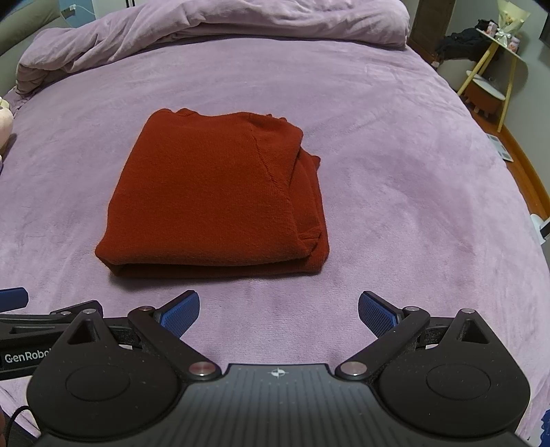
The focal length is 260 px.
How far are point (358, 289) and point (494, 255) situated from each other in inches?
8.06

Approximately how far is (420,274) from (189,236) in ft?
0.78

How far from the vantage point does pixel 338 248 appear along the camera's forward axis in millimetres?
265

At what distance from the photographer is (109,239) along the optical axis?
0.21 meters

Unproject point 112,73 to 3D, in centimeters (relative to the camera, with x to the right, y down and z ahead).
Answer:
(-50.3, -48.6, 54.1)

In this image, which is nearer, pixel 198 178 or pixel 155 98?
pixel 198 178

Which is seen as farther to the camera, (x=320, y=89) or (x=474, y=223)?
(x=320, y=89)

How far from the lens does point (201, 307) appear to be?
227 mm

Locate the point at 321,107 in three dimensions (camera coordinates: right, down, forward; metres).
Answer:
(0.075, -0.219, 0.404)

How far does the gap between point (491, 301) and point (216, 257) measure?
30.9cm

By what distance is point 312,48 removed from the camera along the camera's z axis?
22.54 inches

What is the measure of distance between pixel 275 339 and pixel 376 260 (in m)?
0.13

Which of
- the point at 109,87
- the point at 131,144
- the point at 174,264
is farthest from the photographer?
the point at 109,87

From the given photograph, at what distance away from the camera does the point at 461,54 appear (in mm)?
1296

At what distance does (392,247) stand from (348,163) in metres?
0.13

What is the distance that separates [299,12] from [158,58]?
452 mm

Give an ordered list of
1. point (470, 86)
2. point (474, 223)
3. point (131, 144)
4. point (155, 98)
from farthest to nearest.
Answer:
point (470, 86)
point (155, 98)
point (131, 144)
point (474, 223)

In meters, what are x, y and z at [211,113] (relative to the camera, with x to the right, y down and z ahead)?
(-0.112, -0.200, 0.387)

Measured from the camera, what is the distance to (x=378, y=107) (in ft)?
1.36

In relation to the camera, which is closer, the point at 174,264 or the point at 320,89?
the point at 174,264

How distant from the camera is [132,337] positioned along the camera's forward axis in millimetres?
79

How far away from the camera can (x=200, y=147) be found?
269mm

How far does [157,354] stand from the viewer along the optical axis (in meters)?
0.06
